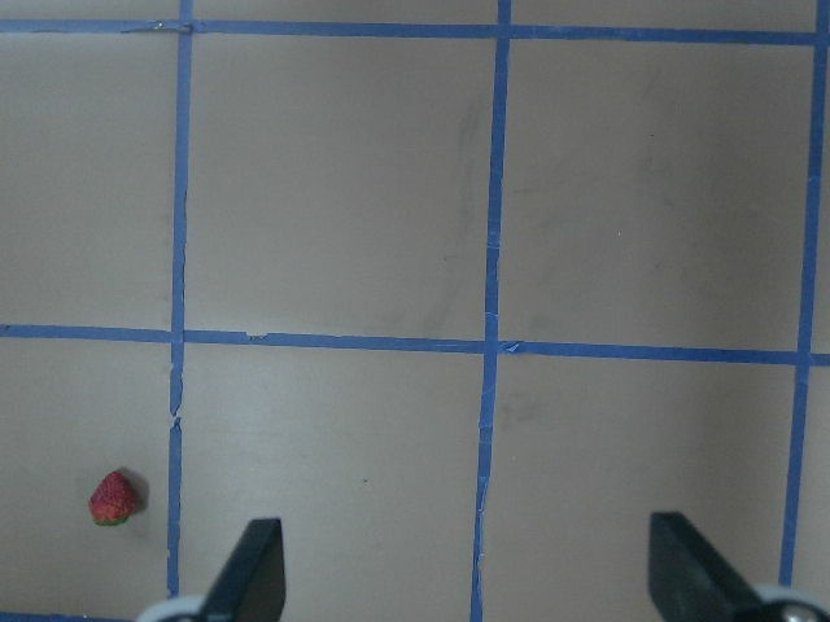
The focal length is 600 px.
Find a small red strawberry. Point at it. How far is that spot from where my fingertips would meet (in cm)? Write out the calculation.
Where the fingertips would meet: at (462, 529), depth ≈ 16.0 cm
Small red strawberry: at (113, 499), depth ≈ 46.1 cm
Forward = object depth − fingertip depth = 46.1 − 16.0 = 30.1 cm
Right of the fingertips ≈ -24.5 cm
Down from the fingertips ≈ 8.5 cm
Total distance = √(forward² + right² + down²) = √(30.1² + (-24.5)² + 8.5²) = 39.7 cm
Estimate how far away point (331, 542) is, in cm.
47.8
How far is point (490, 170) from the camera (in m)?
0.457
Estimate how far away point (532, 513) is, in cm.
47.2
